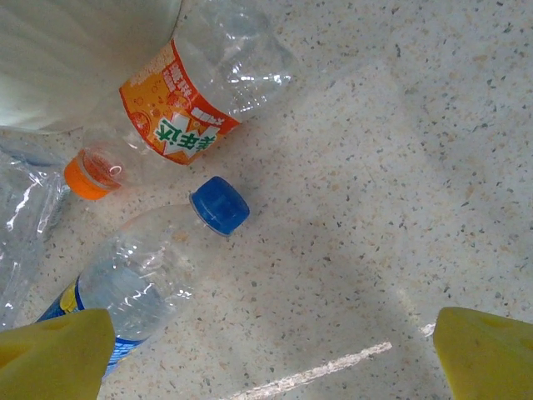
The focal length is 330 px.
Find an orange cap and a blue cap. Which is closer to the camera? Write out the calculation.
Orange cap: at (84, 179), depth ≈ 20.0 cm
Blue cap: at (222, 208), depth ≈ 17.9 cm
Comparison: 17.9 < 20.0
Closer: blue cap
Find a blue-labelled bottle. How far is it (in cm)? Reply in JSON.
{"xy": [167, 257], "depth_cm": 21.1}
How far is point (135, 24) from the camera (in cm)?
18.3
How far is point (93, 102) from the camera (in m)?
0.208
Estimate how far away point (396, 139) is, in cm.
19.4
